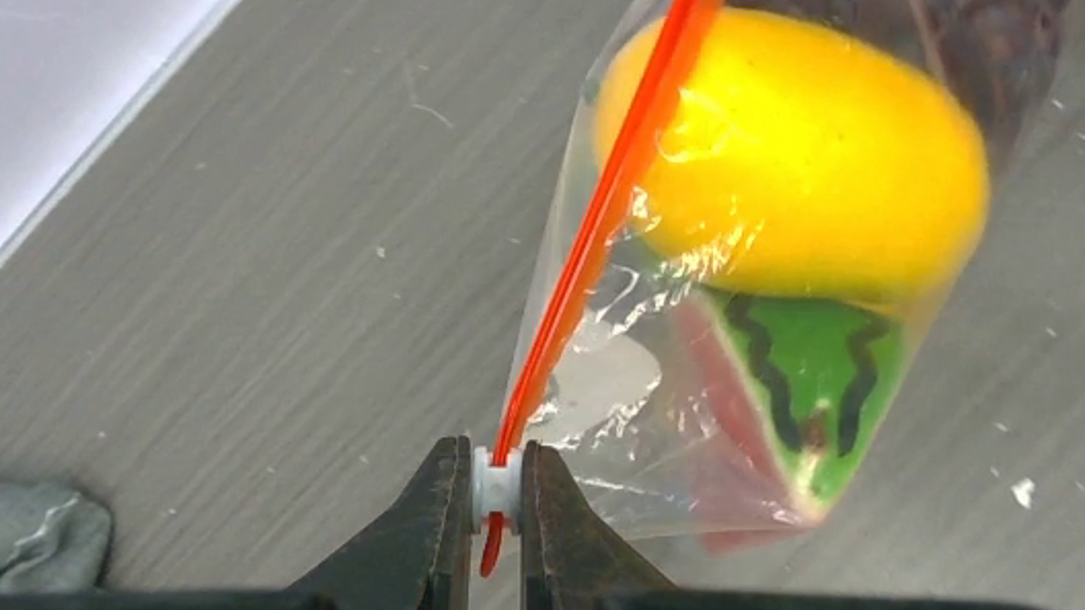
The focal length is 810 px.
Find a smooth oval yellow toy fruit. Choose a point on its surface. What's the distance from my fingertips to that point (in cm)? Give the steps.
Where the fingertips would meet: at (487, 459), depth ≈ 14.9 cm
Smooth oval yellow toy fruit: at (816, 169), depth ≈ 18.2 cm
Ahead = object depth - fingertip depth = 18.2 - 14.9 = 3.3 cm
Right of the fingertips ≈ 7.4 cm
Down from the fingertips ≈ -6.2 cm
Total distance = sqrt(ahead^2 + right^2 + down^2) = sqrt(3.3^2 + 7.4^2 + (-6.2)^2) = 10.2 cm
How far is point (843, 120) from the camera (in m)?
0.183
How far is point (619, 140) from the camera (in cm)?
17.7
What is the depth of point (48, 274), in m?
0.517
